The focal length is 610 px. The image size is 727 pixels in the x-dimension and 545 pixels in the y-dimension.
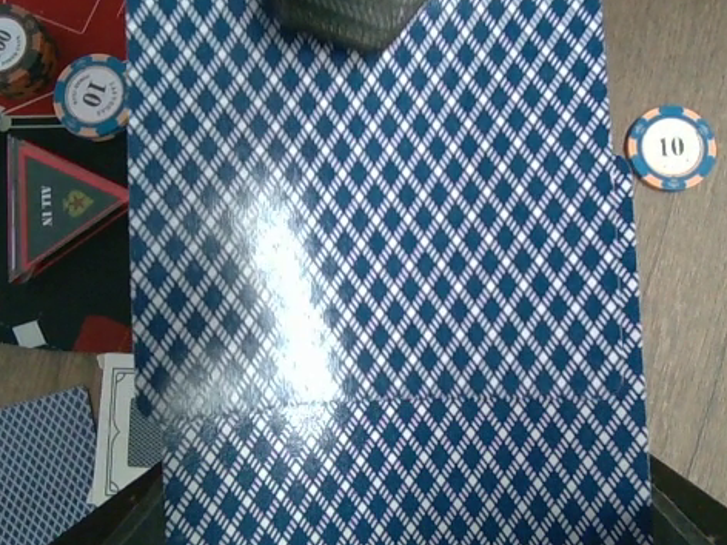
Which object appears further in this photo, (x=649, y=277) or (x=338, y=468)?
(x=649, y=277)

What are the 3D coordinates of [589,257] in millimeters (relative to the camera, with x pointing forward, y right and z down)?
(71, 27, -2)

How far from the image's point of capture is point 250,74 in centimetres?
7.3

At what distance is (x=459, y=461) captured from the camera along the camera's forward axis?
0.235 feet

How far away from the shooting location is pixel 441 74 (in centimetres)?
7.2

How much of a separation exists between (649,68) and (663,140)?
1.43 inches

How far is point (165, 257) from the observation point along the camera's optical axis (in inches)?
2.87

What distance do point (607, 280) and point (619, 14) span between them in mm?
256

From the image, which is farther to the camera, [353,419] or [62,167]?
[62,167]

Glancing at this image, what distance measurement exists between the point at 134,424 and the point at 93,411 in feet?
0.12

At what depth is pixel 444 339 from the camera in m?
0.07

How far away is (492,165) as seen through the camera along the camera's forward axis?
0.238ft

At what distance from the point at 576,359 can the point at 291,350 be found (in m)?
0.03

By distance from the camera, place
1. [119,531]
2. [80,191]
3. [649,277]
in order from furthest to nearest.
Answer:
[80,191], [649,277], [119,531]

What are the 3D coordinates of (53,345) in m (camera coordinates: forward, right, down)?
(0.289, -0.143, 0.034)

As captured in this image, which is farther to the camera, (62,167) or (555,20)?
(62,167)

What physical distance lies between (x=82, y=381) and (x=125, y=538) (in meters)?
0.25

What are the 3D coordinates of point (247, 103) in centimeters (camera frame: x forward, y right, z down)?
(7.3, -1.4, -2.0)

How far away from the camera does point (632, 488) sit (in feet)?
0.23

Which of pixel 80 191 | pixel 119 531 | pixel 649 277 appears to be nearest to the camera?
pixel 119 531

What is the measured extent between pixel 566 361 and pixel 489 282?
1.3cm

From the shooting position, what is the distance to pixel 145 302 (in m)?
0.07

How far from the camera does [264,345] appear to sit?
7.3 centimetres
